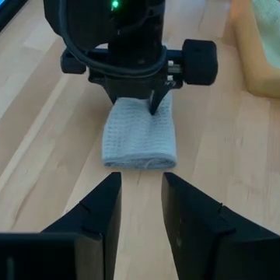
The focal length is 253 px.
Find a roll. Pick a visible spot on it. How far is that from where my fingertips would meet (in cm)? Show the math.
Where the fingertips would meet: pixel (142, 186), depth ≈ 11.0 cm
Roll: pixel (140, 140), depth ≈ 33.6 cm
Forward = object depth − fingertip depth = 33.6 − 11.0 = 22.6 cm
Right of the fingertips ≈ 1.7 cm
Down from the fingertips ≈ -2.2 cm
Distance = √(forward² + right² + down²) = √(22.6² + 1.7² + (-2.2)²) = 22.8 cm
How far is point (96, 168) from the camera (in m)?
0.330
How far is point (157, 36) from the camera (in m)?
0.253
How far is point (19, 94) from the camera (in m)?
0.380
